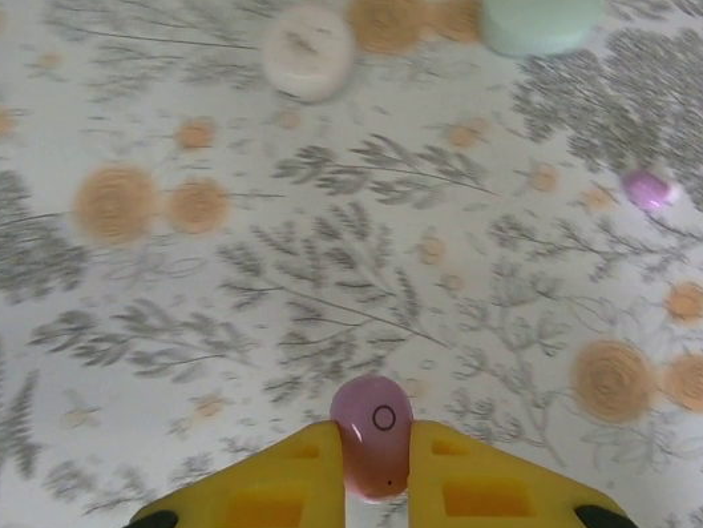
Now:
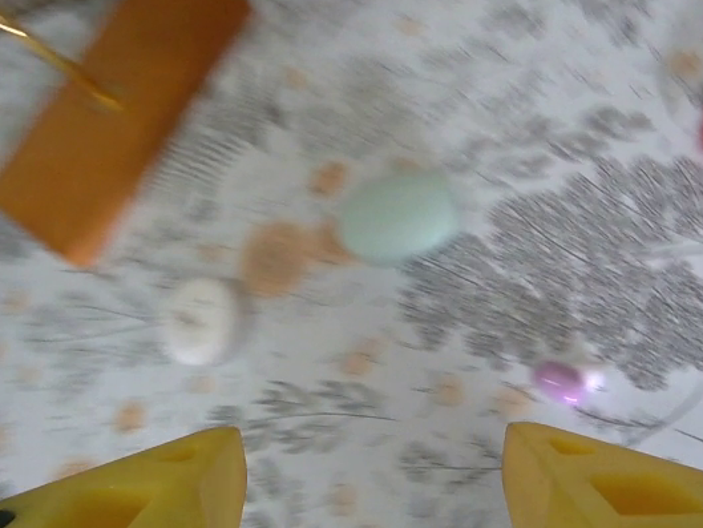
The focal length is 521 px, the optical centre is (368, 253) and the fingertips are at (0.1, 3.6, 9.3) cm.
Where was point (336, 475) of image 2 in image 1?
[427, 229]
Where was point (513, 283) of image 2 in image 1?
[617, 104]
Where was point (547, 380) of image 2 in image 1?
[642, 184]
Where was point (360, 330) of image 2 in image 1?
[471, 108]
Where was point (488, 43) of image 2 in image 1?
out of view
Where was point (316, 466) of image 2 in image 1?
[409, 218]
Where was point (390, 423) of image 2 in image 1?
[486, 195]
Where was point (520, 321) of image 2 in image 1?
[617, 136]
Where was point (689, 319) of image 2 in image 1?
out of view
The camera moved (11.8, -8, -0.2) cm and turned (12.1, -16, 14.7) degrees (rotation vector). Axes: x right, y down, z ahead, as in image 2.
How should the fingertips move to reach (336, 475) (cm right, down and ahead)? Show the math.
In image 1: (427, 229)
Lens distortion: small
Without the rotation = (427, 229) rotated by (-12.1, 16, -14.7) degrees = (589, 306)
Parallax in x = 589 - 336 = 253 px
Pixels from centre = 589 - 368 = 221 px
Depth = (focal length × move right - pixels from centre × move ahead) / parallax = (521 × 11.8 - 221 × (-0.2)) / 253 = (6147.8 - (-44.2)) / 253 = 6192 / 253 = 24.5 cm
Right of the camera = (x - centre x) × depth / focal length = (336 - 368) × 24.5 / 521 = -1.5 cm
Down from the camera = (y - centre y) × depth / focal length = (475 - 253) × 24.5 / 521 = 10.4 cm
Offset = (right, down, depth) - fingertips = (-1.5, 10.4, 24.5) - (0.1, 3.6, 9.3) = (-1.6, 6.8, 15.2) cm
If I closed now, would that point be between the fingertips? no
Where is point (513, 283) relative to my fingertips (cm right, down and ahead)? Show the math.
In image 1: (617, 104)
Lens distortion: small
Without the rotation = (617, 104) rotated by (-12.1, 16, -14.7) degrees = (764, 116)
Parallax in x = 764 - 513 = 251 px
Pixels from centre = 764 - 368 = 396 px
Depth = (focal length × move right - pixels from centre × move ahead) / parallax = (521 × 11.8 - 396 × (-0.2)) / 251 = (6147.8 - (-79.2)) / 251 = 6227 / 251 = 24.8 cm
Right of the camera = (x - centre x) × depth / focal length = (513 - 368) × 24.8 / 521 = 6.9 cm
Down from the camera = (y - centre y) × depth / focal length = (283 - 253) × 24.8 / 521 = 1.4 cm
Offset = (right, down, depth) - fingertips = (6.9, 1.4, 24.8) - (0.1, 3.6, 9.3) = (6.8, -2.2, 15.5) cm
If I closed now, would that point be between the fingertips? no
